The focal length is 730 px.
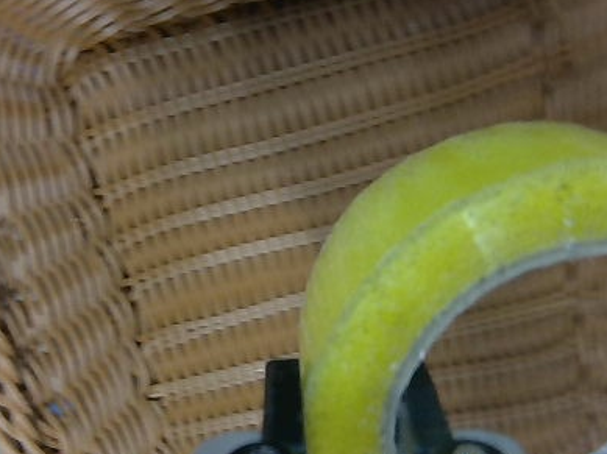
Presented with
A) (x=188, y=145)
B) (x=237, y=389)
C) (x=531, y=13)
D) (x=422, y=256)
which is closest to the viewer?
(x=422, y=256)

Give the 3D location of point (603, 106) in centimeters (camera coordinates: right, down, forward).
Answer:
(9.9, -4.0, 24.3)

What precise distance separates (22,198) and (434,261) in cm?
17.9

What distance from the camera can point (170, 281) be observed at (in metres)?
0.288

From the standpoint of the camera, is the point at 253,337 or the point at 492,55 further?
the point at 253,337

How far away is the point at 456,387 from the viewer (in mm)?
282

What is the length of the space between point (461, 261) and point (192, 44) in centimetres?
17.5

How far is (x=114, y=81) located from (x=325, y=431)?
18.3 centimetres

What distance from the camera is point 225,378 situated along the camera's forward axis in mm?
295

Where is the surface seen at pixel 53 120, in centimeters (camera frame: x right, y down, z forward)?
(-9.3, -4.0, 27.1)

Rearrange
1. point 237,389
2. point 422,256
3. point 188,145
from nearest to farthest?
point 422,256 → point 188,145 → point 237,389

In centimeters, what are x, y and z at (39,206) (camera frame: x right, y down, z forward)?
(-9.4, -0.7, 26.0)

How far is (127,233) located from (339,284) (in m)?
0.164

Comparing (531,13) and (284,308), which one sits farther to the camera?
(284,308)

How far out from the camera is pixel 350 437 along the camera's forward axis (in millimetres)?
132

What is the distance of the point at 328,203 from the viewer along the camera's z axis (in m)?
0.280

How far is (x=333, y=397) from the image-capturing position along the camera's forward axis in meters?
0.130

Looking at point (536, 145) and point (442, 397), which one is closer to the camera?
point (536, 145)

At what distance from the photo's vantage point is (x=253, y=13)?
0.266 m

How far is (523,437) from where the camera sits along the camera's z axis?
0.288 m

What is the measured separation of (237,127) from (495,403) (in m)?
0.146

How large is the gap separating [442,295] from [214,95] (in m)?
0.168

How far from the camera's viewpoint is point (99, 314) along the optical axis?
0.918 ft
